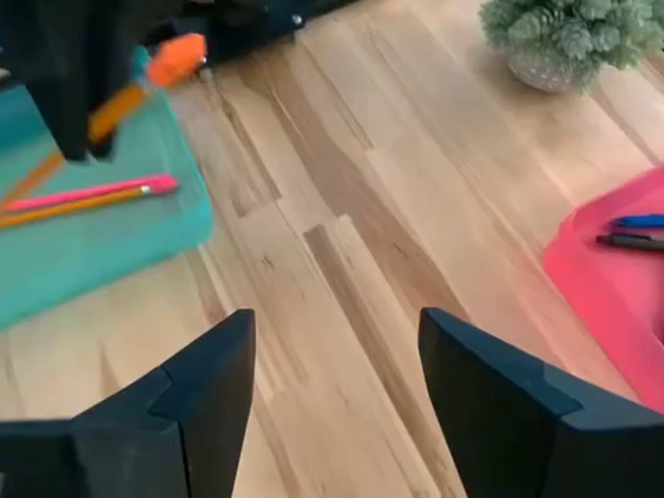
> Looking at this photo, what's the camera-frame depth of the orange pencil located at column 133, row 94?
It's roughly 7.0 inches from the lens.
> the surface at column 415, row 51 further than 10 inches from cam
yes
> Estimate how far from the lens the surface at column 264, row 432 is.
It's roughly 13.1 inches from the lens.
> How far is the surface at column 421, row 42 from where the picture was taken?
Roughly 18.6 inches from the viewpoint.
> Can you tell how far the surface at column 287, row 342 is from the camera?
It's about 14.1 inches away.
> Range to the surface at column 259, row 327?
About 14.2 inches.
